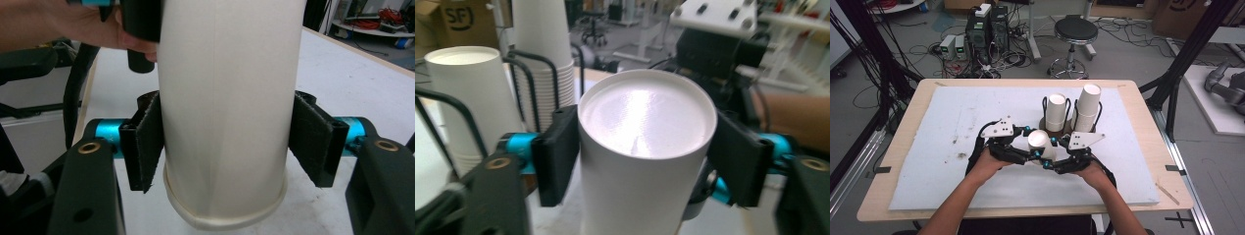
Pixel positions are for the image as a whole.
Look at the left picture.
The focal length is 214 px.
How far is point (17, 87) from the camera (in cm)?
151.6
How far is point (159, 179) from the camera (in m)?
0.197
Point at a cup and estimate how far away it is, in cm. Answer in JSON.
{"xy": [222, 97], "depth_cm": 7.3}
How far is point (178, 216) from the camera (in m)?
0.170
